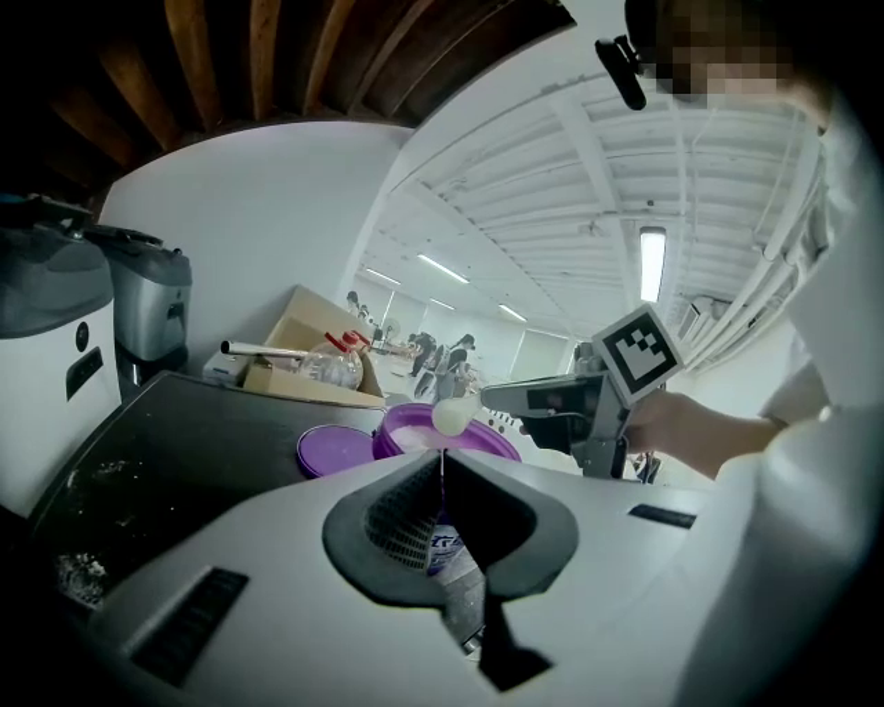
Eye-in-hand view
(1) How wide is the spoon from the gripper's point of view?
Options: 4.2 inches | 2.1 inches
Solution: 2.1 inches
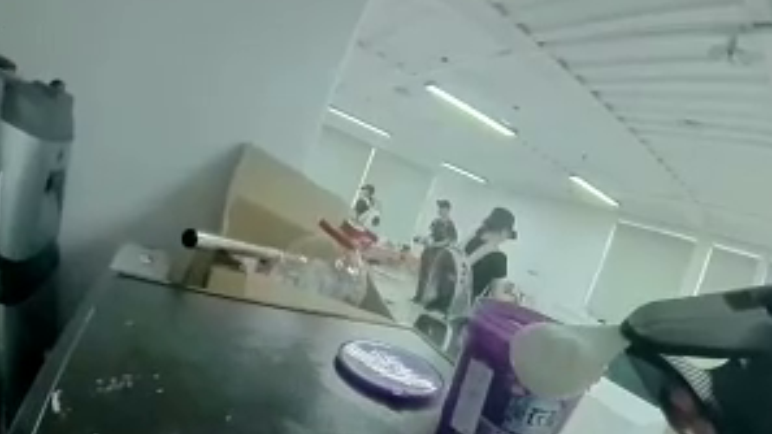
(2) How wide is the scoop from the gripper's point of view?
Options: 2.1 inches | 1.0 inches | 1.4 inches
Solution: 1.4 inches
